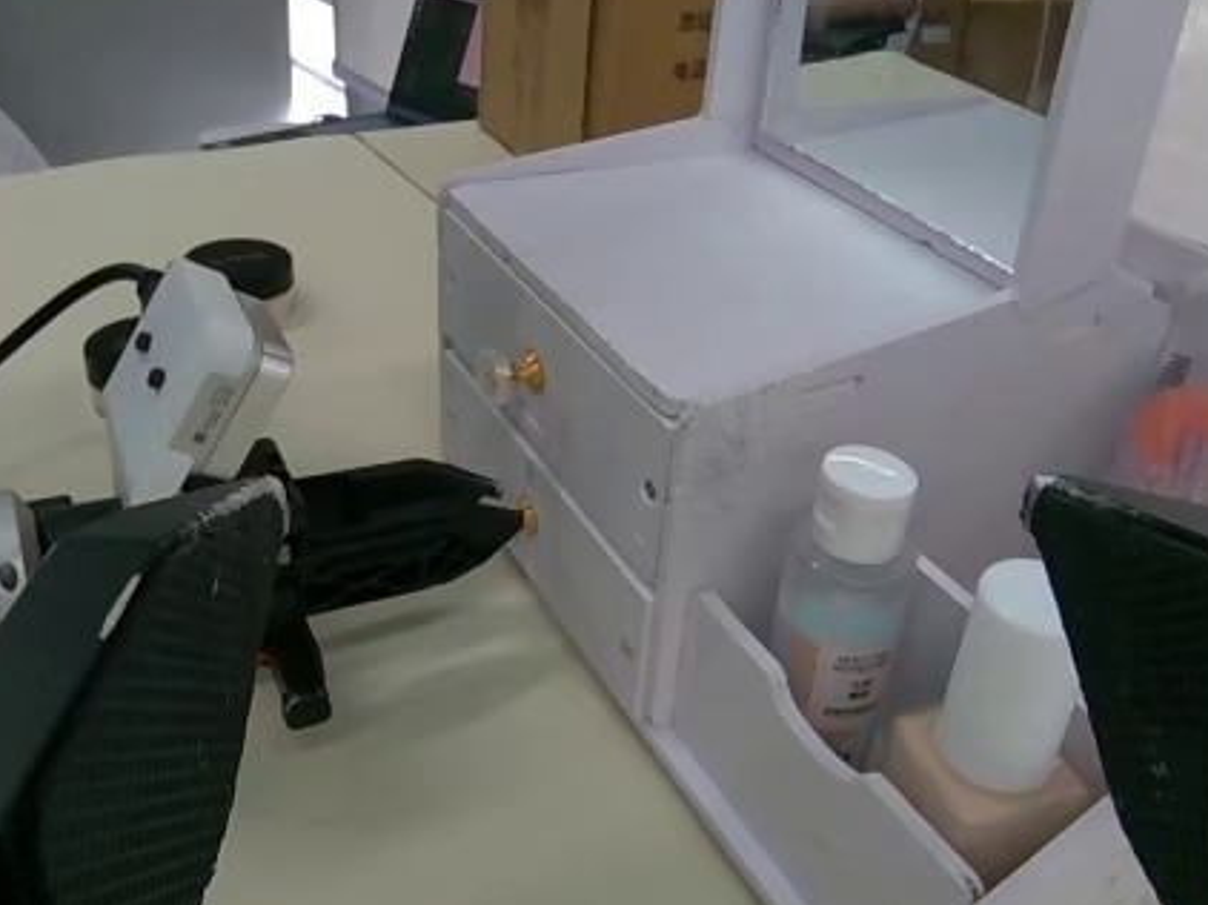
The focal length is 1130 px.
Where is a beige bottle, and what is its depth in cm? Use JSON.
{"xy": [977, 763], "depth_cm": 23.2}
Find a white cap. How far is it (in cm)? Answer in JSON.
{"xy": [868, 488], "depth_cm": 25.6}
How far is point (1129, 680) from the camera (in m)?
0.088
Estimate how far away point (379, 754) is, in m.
0.327
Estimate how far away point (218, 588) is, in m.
0.083
